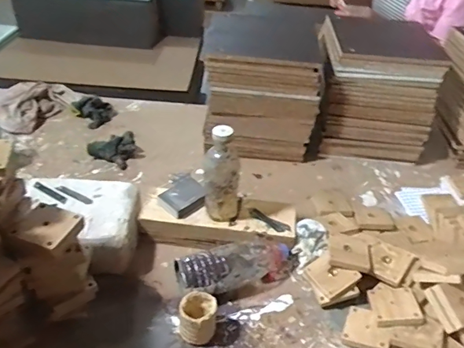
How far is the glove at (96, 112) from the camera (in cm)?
132.3
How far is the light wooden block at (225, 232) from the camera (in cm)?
97.4
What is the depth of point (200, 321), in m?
0.748
